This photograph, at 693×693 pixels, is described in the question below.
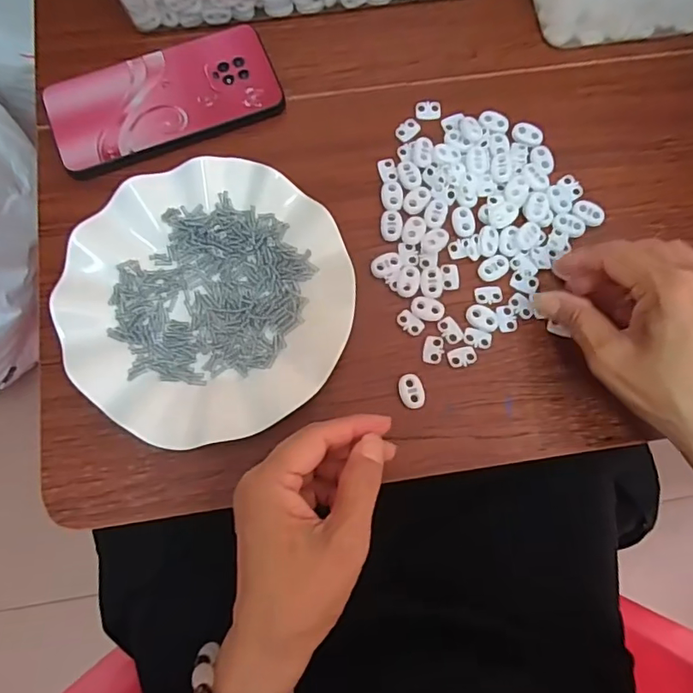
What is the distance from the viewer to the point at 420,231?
0.367 metres

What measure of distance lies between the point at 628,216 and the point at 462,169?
128mm

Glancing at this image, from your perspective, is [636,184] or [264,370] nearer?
[264,370]

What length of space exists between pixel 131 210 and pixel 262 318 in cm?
11.8

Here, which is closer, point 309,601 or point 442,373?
point 309,601

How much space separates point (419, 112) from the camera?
396mm

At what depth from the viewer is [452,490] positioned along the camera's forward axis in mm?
413

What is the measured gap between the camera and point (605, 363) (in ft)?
0.967

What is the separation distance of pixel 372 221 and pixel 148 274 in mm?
159

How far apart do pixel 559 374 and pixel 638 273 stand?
9.0 centimetres

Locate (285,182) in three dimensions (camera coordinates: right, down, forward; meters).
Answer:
(-0.042, -0.112, 0.358)

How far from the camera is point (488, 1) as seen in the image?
41.9 cm

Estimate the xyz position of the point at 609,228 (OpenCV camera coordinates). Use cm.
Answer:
(18.9, -8.5, 37.7)

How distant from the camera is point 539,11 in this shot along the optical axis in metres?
0.412

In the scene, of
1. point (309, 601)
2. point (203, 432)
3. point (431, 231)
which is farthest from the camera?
point (431, 231)

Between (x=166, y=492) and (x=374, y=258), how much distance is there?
0.675 feet

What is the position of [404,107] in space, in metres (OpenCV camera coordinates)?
(0.044, -0.181, 0.398)

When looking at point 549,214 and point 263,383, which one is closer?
point 263,383

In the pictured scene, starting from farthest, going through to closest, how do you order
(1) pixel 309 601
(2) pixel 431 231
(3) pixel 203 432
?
(2) pixel 431 231 → (3) pixel 203 432 → (1) pixel 309 601

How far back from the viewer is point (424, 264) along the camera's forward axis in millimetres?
368

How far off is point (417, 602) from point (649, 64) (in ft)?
1.474

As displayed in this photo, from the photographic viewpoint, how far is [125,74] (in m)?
0.388

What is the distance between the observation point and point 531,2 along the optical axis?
418 millimetres
